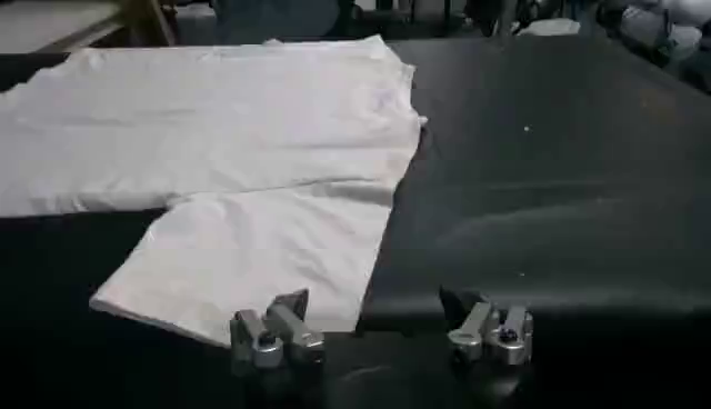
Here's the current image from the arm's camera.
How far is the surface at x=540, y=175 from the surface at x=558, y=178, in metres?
It comes to 0.015 metres.
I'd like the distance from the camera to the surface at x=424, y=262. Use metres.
Approximately 0.263 metres.
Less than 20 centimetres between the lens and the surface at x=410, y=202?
no
